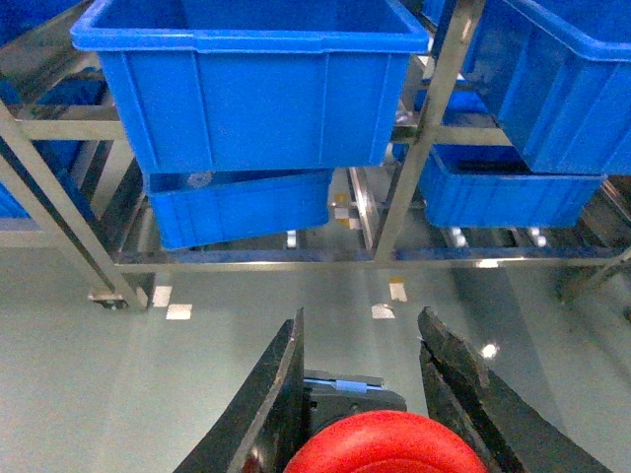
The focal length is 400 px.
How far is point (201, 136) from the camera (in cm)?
46.2
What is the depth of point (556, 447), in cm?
6.1
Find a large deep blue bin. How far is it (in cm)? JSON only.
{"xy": [474, 186], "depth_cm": 97.0}
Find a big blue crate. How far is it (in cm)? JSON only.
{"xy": [224, 84], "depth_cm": 42.0}
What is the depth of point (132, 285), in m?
1.034
